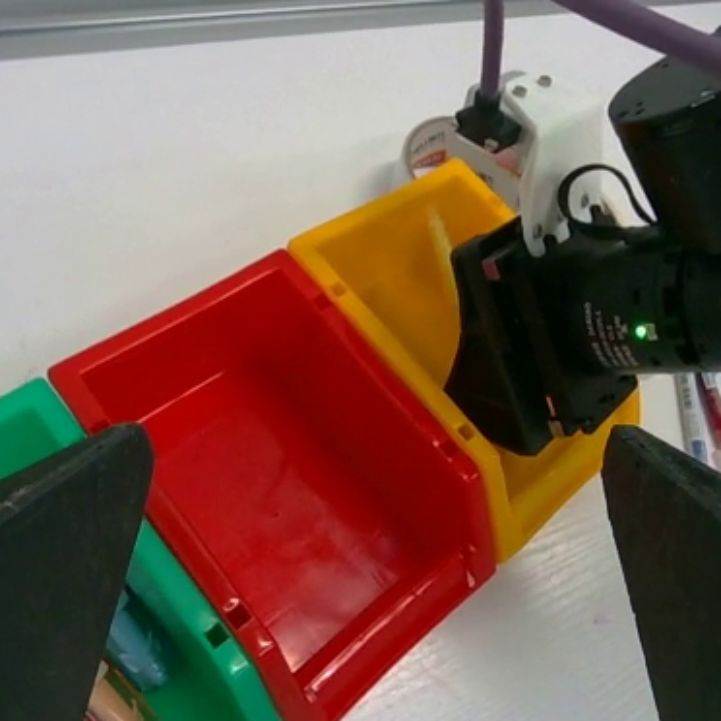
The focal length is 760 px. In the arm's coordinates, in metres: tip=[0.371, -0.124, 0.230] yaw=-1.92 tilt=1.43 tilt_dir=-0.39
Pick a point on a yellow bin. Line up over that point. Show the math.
Yellow bin: pixel (378, 258)
Spot straight below the gripper: (257, 649)
Error right in the image ≈ 0.046 m
Error up in the image ≈ 0.205 m
Image right, in the arm's axes = (cos(yaw), sin(yaw)) = (cos(-1.92), sin(-1.92)) = (-0.342, -0.940)
Image up, in the arm's axes = (-sin(yaw), cos(yaw)) = (0.940, -0.342)
Move = error right * image right + error up * image up = 0.046 * (-0.342, -0.940) + 0.205 * (0.940, -0.342) = (0.177, -0.113) m
Target = tip + move = (0.371, -0.124) + (0.177, -0.113) = (0.548, -0.237) m
Distance to move = sqrt(0.177^2 + (-0.113)^2) = 0.210 m
Lined up before moving (within 0.02 m)? 0.210 >= 0.02, so no
